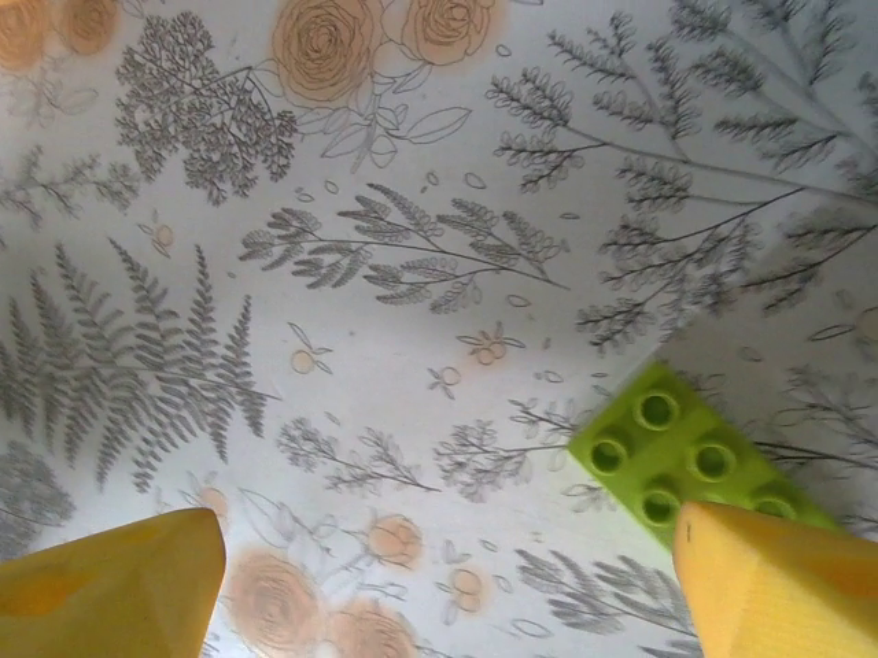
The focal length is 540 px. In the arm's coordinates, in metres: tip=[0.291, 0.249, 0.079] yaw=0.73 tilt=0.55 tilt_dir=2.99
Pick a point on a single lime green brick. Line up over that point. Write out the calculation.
Single lime green brick: at (666, 453)
Spot straight below the gripper: (530, 445)
Offset right in the image ≈ 0.037 m
Offset up in the image ≈ 0.001 m
Image right, in the arm's axes = (cos(yaw), sin(yaw)) = (cos(0.73), sin(0.73)) = (0.745, 0.667)
Image up, in the arm's axes = (-sin(yaw), cos(yaw)) = (-0.667, 0.745)
Move = offset right · image right + offset up · image up = 0.037 · (0.745, 0.667) + 0.001 · (-0.667, 0.745) = (0.027, 0.025) m
Target = tip + move = (0.291, 0.249) + (0.027, 0.025) = (0.318, 0.274) m
Distance to move = √(0.027² + 0.025²) = 0.037 m
Lined up before moving (within 0.02 m)? 0.037 ≥ 0.02, so no
